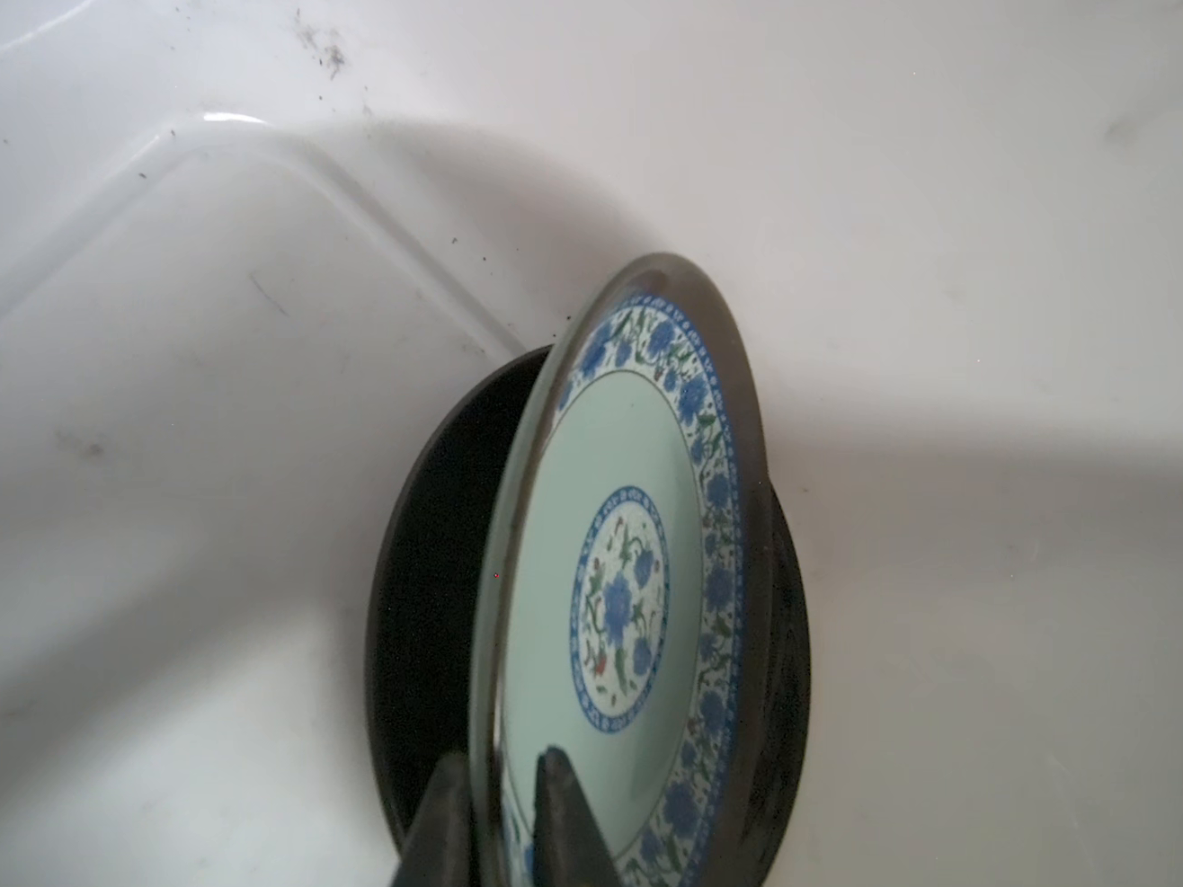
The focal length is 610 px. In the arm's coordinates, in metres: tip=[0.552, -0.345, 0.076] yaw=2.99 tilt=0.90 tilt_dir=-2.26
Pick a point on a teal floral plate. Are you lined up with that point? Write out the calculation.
Teal floral plate: at (623, 605)
Going straight down, the gripper lands at: (496, 782)
Offset right in the image ≈ 0.046 m
Offset up in the image ≈ 0.025 m
Image right, in the arm's axes = (cos(yaw), sin(yaw)) = (cos(2.99), sin(2.99)) = (-0.989, 0.151)
Image up, in the arm's axes = (-sin(yaw), cos(yaw)) = (-0.151, -0.989)
Move = offset right · image right + offset up · image up = 0.046 · (-0.989, 0.151) + 0.025 · (-0.151, -0.989) = (-0.049, -0.018) m
New position = tip + move = (0.552, -0.345) + (-0.049, -0.018) = (0.503, -0.363) m
Length of the move = √((-0.049)² + (-0.018)²) = 0.052 m
Lined up (within 0.02 m)? 0.052 ≥ 0.02, so no
